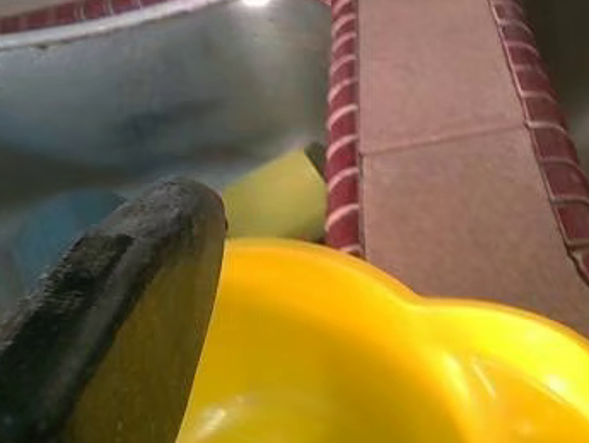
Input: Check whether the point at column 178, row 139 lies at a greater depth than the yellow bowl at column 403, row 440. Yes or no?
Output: Yes.
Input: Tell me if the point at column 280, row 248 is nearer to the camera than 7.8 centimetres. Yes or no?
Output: No.
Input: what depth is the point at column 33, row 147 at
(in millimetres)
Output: I'd estimate 499 millimetres.
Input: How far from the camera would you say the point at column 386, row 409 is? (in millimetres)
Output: 133 millimetres from the camera.
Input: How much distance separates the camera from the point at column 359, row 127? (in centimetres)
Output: It's roughly 27.2 centimetres from the lens.
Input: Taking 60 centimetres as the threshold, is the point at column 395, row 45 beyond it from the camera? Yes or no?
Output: No.
